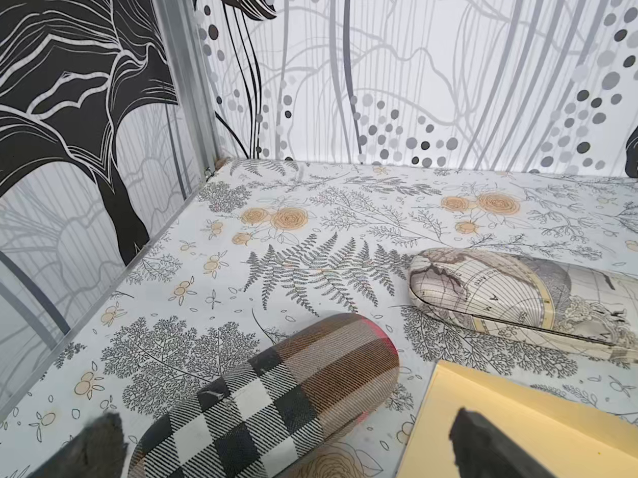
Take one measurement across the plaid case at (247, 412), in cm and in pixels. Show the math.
True span: about 5.8 cm
Edges: (220, 378), (290, 467)
Span in the image = sqrt((290 - 220)^2 + (467 - 378)^2) = 113 px
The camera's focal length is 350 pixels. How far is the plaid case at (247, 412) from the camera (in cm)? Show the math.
Depth = focal length * true span / span in the image = 350 * 5.8 / 113 = 18.0 cm
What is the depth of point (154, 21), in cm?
41.7
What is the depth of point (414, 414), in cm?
20.9
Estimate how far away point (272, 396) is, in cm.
18.6
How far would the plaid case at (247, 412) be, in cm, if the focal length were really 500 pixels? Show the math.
Depth = focal length * true span / span in the image = 500 * 5.8 / 113 = 25.7 cm
